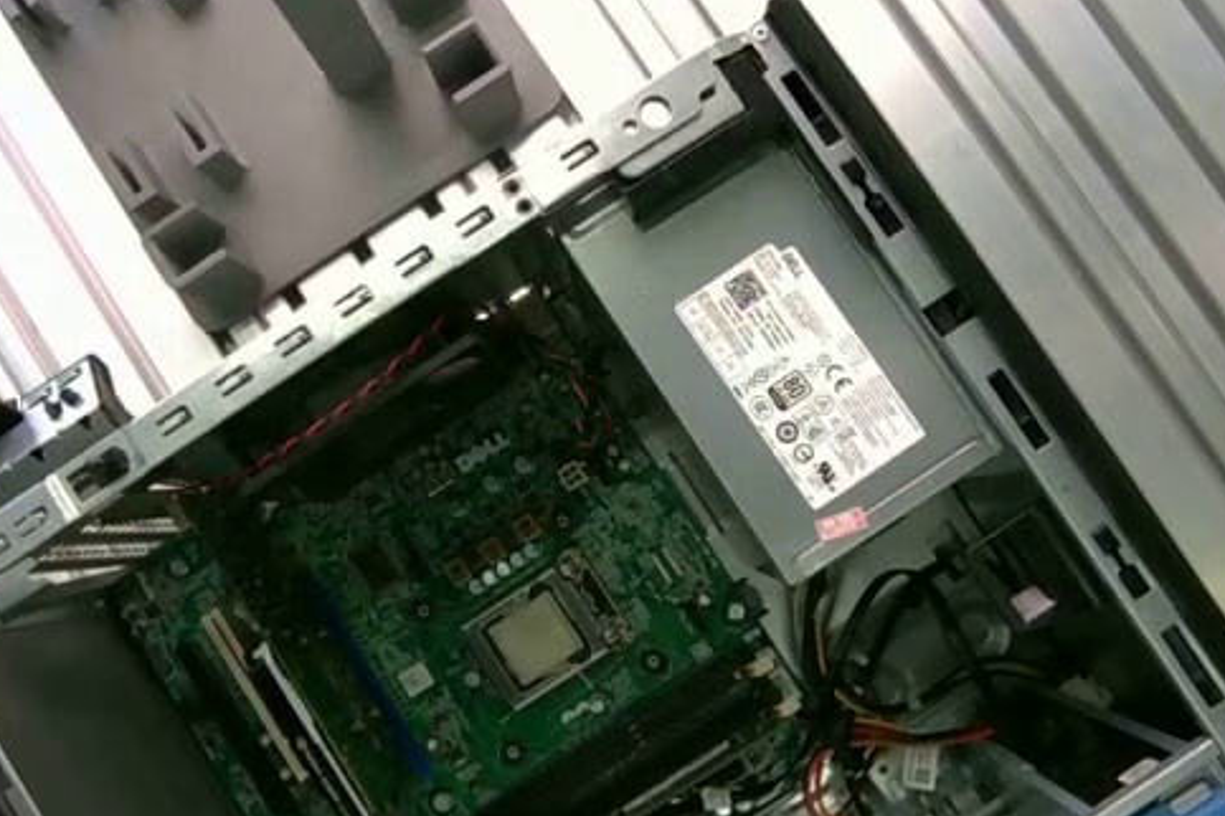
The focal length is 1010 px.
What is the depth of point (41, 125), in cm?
48.9
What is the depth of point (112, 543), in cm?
40.4
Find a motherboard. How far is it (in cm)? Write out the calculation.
Location: (450, 665)
Opposite edges: (239, 802), (706, 541)
Size in pixels = sqrt((706 - 239)^2 + (802 - 541)^2) = 535 px
True size ≈ 24.3 cm
Distance = focal length * true size / size in pixels = 1010 * 24.3 / 535 = 45.9 cm
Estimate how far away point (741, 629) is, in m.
0.450
